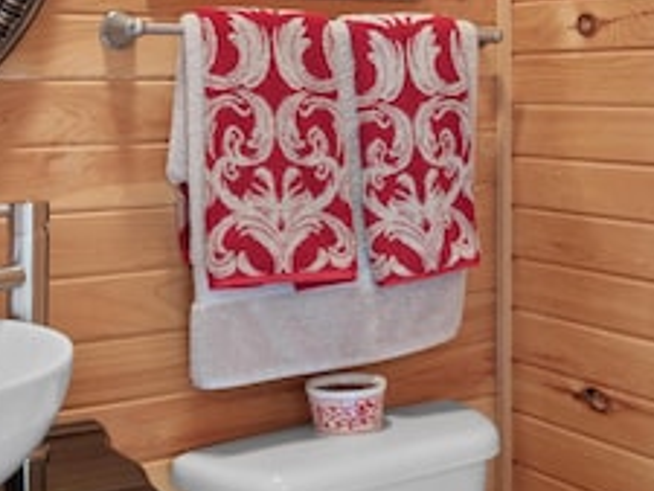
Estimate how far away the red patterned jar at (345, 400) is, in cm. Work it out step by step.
Endpoints: (306, 403), (385, 403)
Actual span ~ 12.0 cm
Span in pixels = 385 - 306 = 79 px
Focal length ~ 1150 px
Depth = focal length * actual span / span in pixels = 1150 * 12.0 / 79 = 174.7 cm
